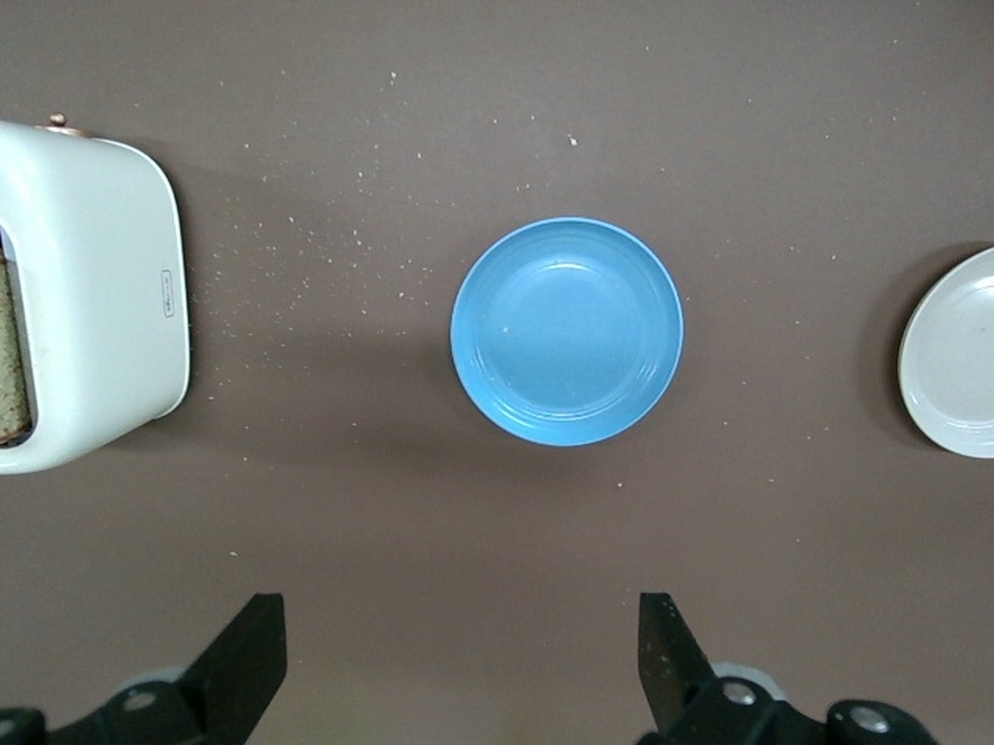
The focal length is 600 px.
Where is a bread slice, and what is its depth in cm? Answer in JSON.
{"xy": [16, 415], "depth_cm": 37.6}
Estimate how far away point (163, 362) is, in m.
0.479
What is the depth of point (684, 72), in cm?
48.8
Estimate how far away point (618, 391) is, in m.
0.540
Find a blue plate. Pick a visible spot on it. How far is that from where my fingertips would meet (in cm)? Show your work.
Where the fingertips would meet: pixel (464, 606), depth ≈ 16.4 cm
Blue plate: pixel (567, 318), depth ≈ 52.8 cm
Forward = object depth - fingertip depth = 52.8 - 16.4 = 36.4 cm
Right of the fingertips ≈ 6.7 cm
Down from the fingertips ≈ -11.5 cm
Straight-line distance = √(forward² + right² + down²) = √(36.4² + 6.7² + (-11.5)²) = 38.8 cm
